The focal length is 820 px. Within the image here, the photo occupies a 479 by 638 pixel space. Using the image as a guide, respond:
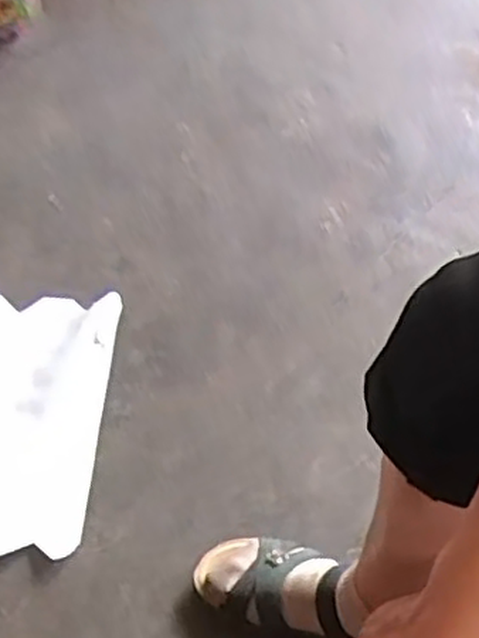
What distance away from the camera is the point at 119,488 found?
80.7 centimetres

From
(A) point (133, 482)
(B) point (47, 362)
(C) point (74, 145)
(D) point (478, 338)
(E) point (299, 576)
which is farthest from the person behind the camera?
(C) point (74, 145)

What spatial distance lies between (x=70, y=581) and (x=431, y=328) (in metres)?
0.490

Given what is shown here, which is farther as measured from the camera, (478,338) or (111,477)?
(111,477)

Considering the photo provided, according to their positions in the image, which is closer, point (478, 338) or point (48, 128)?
point (478, 338)

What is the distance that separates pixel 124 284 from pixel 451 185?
40.8 cm

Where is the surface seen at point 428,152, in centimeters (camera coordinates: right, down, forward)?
(23.4, -20.3, 102.3)

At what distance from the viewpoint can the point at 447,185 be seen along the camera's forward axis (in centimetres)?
99.8

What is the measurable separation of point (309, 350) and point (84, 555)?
0.315 meters

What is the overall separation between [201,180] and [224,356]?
0.780ft

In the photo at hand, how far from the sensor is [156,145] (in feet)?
3.357

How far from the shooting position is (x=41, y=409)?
0.858 meters

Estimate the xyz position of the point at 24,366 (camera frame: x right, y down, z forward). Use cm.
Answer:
(-23.0, 5.3, 89.5)

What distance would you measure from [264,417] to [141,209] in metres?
0.314

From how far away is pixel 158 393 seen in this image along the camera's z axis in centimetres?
86.9

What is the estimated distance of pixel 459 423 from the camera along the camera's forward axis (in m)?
0.395

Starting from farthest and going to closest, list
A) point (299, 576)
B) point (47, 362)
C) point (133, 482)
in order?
point (47, 362)
point (133, 482)
point (299, 576)

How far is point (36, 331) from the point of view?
35.93 inches

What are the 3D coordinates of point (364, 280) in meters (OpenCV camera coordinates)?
(0.142, -0.043, 0.927)

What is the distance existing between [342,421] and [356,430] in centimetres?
1.7

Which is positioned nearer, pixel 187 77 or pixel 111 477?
pixel 111 477

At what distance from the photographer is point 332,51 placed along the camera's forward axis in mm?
1120

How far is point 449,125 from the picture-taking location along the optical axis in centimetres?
104.0
